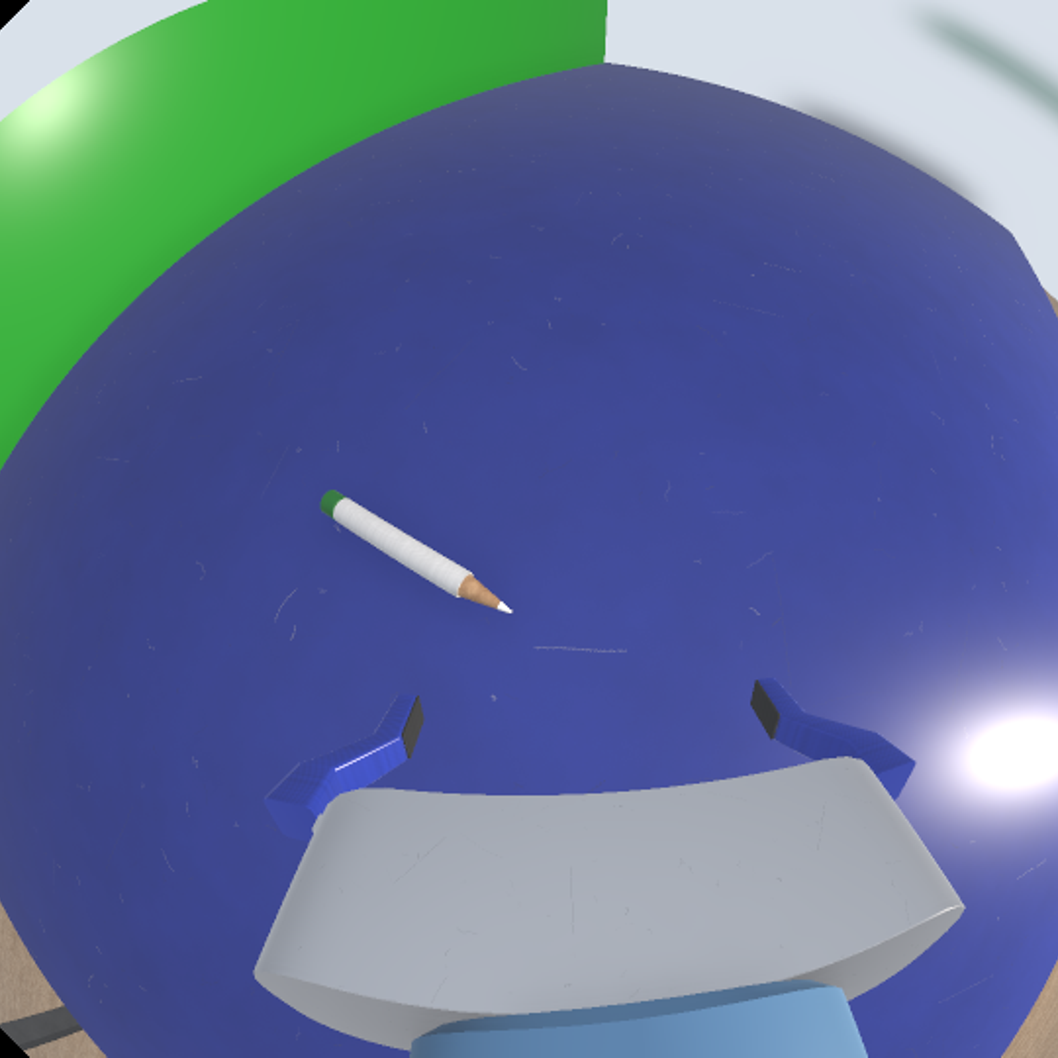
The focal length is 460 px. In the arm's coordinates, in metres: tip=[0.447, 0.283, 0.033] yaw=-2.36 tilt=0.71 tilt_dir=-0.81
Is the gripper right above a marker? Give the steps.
Marker: at (408, 551)
Where the gripper would land if lowered vertically: (583, 710)
Error right in the image ≈ -0.070 m
Error up in the image ≈ 0.064 m
Image right, in the arm's axes = (cos(yaw), sin(yaw)) = (cos(-2.36), sin(-2.36)) = (-0.710, -0.704)
Image up, in the arm's axes = (-sin(yaw), cos(yaw)) = (0.704, -0.710)
Move = error right * image right + error up * image up = -0.070 * (-0.710, -0.704) + 0.064 * (0.704, -0.710) = (0.095, 0.004) m
Target = tip + move = (0.447, 0.283) + (0.095, 0.004) = (0.542, 0.287) m
Distance to move = sqrt(0.095^2 + 0.004^2) = 0.095 m
Lined up (within 0.02 m)? 0.095 >= 0.02, so no
